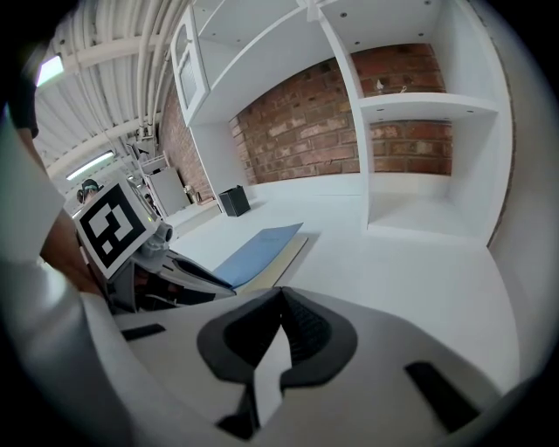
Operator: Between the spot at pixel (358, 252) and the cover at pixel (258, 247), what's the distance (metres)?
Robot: 0.216 metres.
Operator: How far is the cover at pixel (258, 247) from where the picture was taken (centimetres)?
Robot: 30.7 centimetres.
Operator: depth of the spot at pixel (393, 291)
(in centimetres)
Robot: 14.2 centimetres.
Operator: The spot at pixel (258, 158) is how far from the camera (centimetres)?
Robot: 76.9 centimetres.
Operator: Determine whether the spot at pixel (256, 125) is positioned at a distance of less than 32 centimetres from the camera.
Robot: No.
